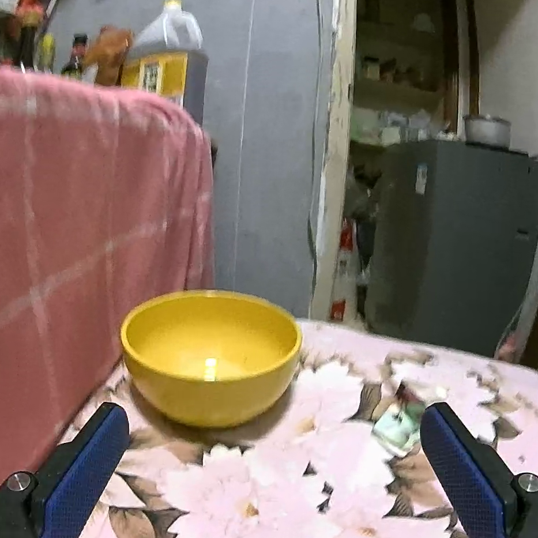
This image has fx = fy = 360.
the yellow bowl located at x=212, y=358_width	11.6 cm
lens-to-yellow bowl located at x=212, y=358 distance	31.9 cm
